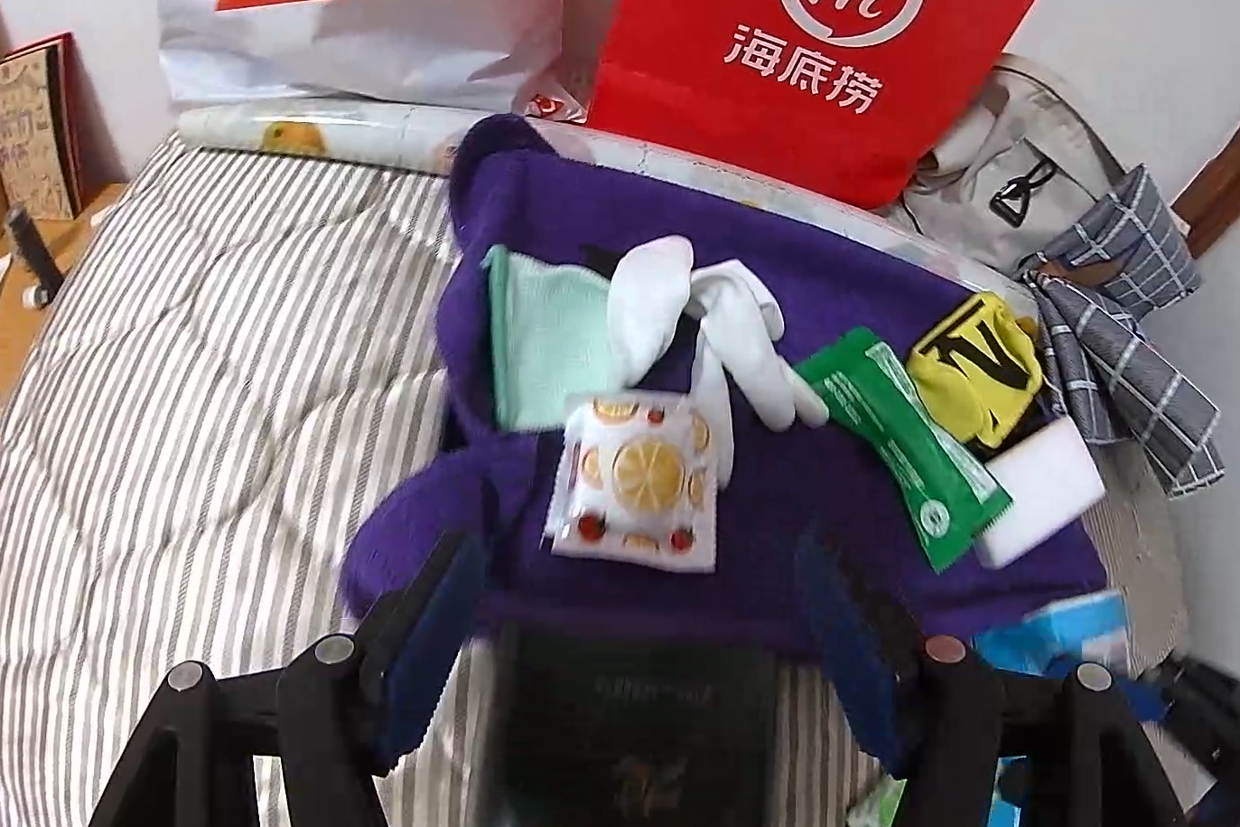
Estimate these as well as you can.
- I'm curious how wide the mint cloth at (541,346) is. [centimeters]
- 4.5 centimeters
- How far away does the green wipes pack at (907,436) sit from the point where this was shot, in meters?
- 0.248 meters
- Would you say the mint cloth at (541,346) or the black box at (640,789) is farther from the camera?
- The mint cloth
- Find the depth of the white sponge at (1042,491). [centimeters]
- 22.3 centimeters
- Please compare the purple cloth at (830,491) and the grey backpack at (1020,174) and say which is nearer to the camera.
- The purple cloth
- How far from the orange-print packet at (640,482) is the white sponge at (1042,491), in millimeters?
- 206 millimeters
